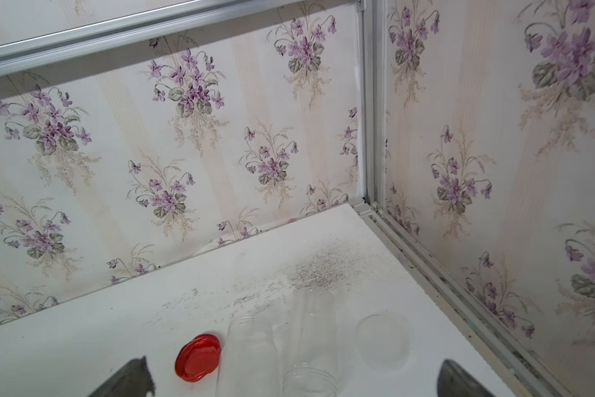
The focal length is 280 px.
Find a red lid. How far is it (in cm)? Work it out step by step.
Pixel: (199, 355)
Endpoints: (187, 343), (209, 372)
Size in pixels = sqrt((209 - 187)**2 + (372 - 343)**2) = 36 px
Real size ~ 5.5 cm
Depth = focal length * real size / size in pixels = 280 * 5.5 / 36 = 42.8 cm
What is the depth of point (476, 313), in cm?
44.5
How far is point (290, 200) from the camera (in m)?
0.647
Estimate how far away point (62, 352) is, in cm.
46.3
